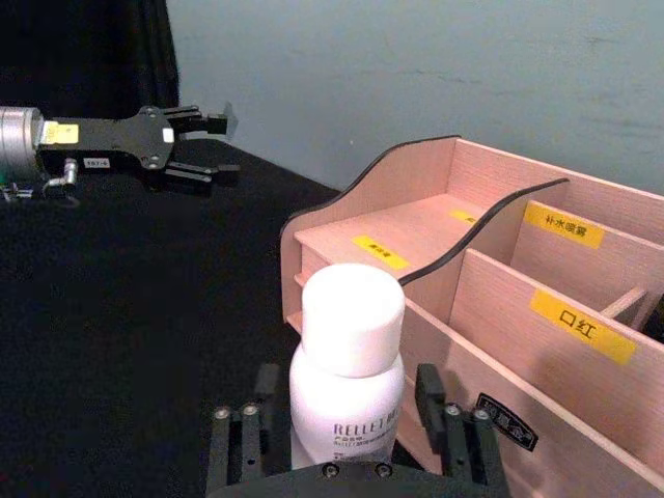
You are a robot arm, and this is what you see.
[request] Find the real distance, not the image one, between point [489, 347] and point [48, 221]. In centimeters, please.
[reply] approx. 51.0 cm
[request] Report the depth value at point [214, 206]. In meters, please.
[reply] approx. 0.555 m
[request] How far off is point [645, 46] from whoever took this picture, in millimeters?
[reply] approx. 312 mm
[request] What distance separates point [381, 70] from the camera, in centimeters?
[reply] approx. 50.1 cm
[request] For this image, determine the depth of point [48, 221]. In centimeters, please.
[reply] approx. 49.1 cm
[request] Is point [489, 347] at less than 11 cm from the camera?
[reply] no
